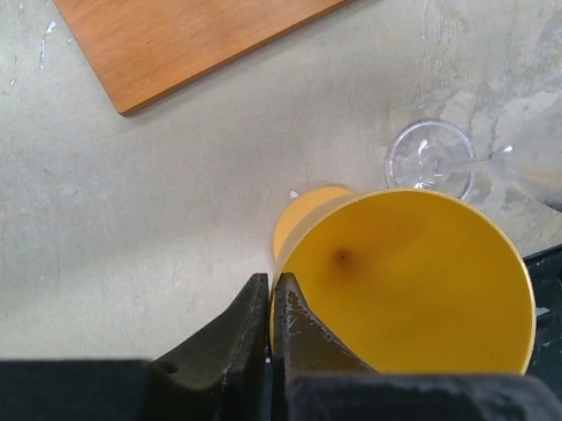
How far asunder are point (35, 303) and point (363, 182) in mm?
229

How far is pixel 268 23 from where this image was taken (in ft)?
0.911

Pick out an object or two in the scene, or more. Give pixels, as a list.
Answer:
- clear glass (431, 159)
- yellow wine glass (419, 284)

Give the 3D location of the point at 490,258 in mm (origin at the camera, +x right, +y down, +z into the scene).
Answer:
(69, 16, 144)

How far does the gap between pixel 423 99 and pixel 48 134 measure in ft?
0.819

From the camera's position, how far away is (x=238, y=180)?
11.83 inches

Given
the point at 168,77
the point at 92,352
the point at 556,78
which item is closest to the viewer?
the point at 168,77

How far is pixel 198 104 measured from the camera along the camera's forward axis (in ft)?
0.964

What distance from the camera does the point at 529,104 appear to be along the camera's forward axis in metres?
0.325

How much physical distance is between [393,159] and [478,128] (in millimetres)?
70

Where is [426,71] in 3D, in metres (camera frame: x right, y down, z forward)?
(0.103, -0.099, 0.313)

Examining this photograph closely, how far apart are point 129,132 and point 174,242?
7.6 centimetres

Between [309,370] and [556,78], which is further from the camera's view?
[556,78]

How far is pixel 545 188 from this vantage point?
178 mm

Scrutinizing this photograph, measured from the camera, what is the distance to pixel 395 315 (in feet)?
0.618

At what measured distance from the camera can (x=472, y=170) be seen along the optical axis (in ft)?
1.053

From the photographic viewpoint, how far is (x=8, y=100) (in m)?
0.279

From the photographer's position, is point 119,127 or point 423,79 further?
point 423,79
